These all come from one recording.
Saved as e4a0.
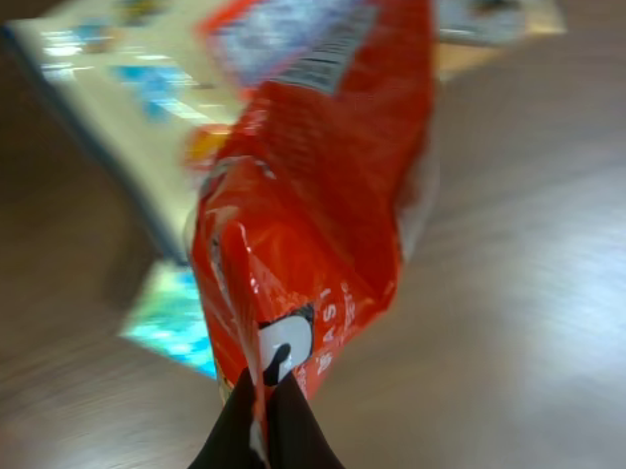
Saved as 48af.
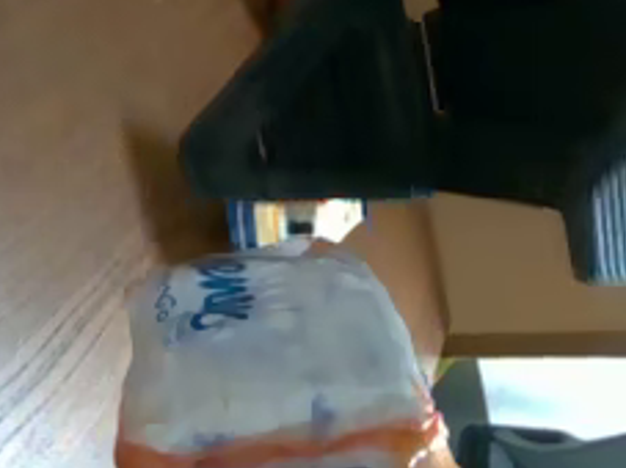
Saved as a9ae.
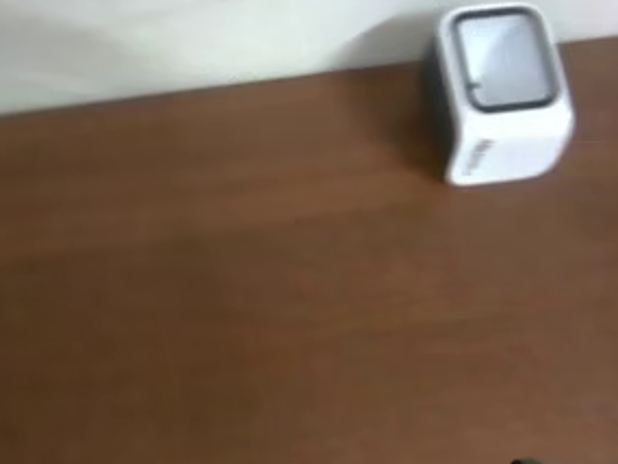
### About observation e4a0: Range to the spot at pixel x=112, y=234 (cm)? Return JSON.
{"estimate_cm": 23.4}

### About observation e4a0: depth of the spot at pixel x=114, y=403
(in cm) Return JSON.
{"estimate_cm": 25.6}

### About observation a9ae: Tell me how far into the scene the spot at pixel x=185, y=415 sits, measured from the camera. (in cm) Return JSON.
{"estimate_cm": 47.1}

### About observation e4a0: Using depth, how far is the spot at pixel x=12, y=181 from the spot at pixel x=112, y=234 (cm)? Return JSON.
{"estimate_cm": 6.1}

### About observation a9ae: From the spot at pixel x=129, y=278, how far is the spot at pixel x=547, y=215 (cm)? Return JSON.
{"estimate_cm": 33.5}

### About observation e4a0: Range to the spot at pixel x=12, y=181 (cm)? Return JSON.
{"estimate_cm": 22.2}

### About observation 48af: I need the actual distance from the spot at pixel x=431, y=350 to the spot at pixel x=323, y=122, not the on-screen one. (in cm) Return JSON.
{"estimate_cm": 74.3}

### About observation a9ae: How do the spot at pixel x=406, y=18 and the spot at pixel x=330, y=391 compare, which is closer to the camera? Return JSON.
{"estimate": "spot at pixel x=330, y=391"}

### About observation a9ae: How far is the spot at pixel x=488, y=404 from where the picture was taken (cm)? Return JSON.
{"estimate_cm": 51.4}

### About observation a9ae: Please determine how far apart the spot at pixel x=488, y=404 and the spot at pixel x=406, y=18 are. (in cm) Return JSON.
{"estimate_cm": 33.2}

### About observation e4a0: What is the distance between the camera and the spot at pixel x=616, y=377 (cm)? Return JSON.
{"estimate_cm": 28.3}

